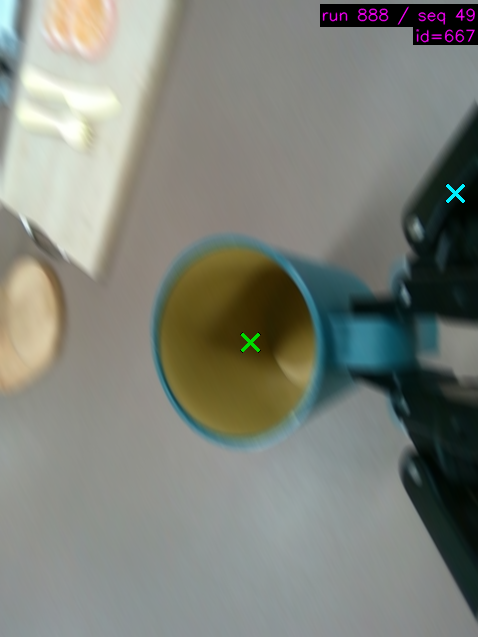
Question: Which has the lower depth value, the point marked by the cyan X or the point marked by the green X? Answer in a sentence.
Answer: That would be the point marked by the cyan X.

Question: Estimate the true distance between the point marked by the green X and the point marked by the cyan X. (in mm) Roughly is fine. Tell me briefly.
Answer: Just about 139 mm.

